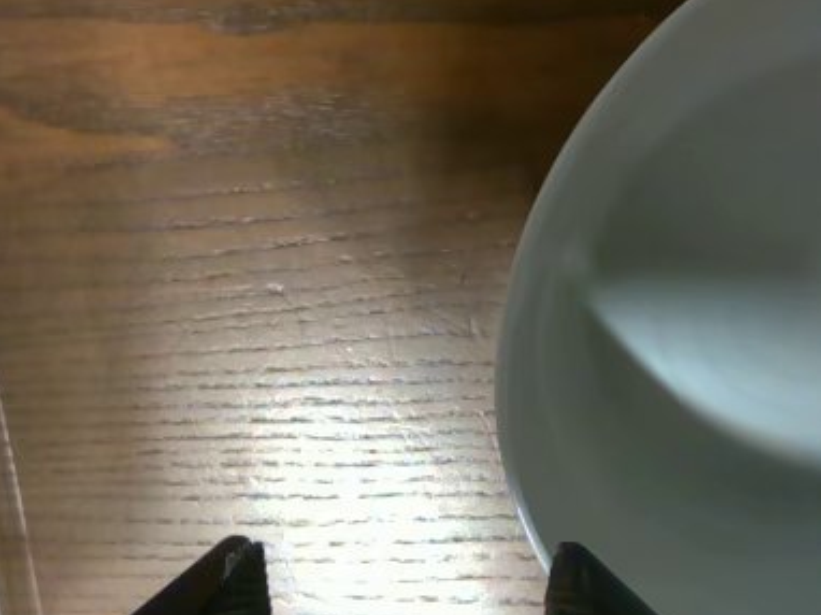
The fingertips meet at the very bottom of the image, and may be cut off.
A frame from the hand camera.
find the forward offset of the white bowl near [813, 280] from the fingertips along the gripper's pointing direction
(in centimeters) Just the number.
5.0
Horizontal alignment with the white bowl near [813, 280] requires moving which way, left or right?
right
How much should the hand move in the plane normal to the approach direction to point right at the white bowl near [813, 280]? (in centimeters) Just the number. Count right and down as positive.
[7.7, -2.8]
